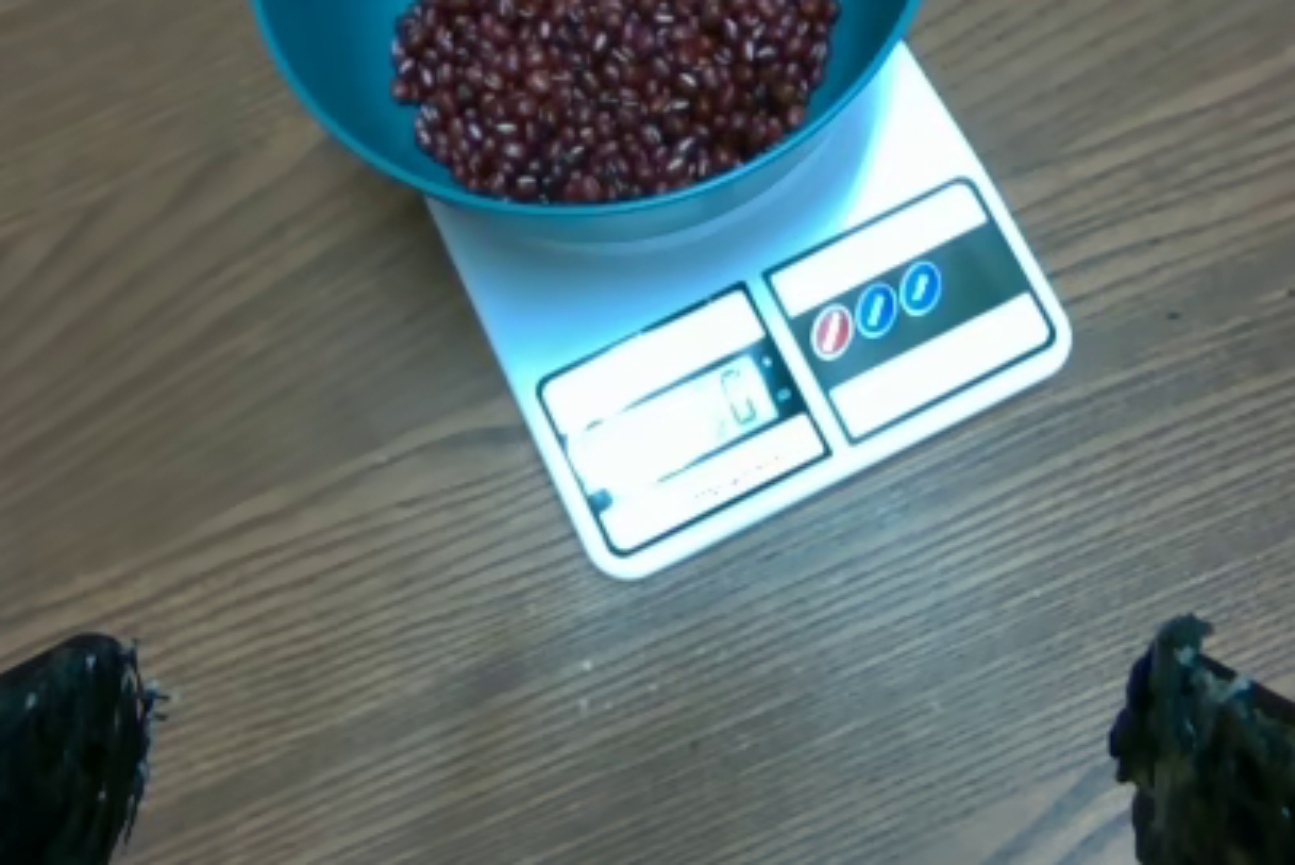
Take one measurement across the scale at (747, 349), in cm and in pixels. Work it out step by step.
True span ~ 15.1 cm
Edges: (518, 399), (990, 181)
Span in the image = sqrt((990 - 518)**2 + (399 - 181)**2) = 520 px
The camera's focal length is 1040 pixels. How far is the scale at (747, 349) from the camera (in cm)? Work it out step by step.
Distance = focal length * true span / span in the image = 1040 * 15.1 / 520 = 30.2 cm
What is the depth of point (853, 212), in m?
0.303
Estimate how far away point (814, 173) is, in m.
0.306
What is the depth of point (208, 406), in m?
0.326
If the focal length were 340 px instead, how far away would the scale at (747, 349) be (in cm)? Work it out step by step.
Distance = focal length * true span / span in the image = 340 * 15.1 / 520 = 9.9 cm
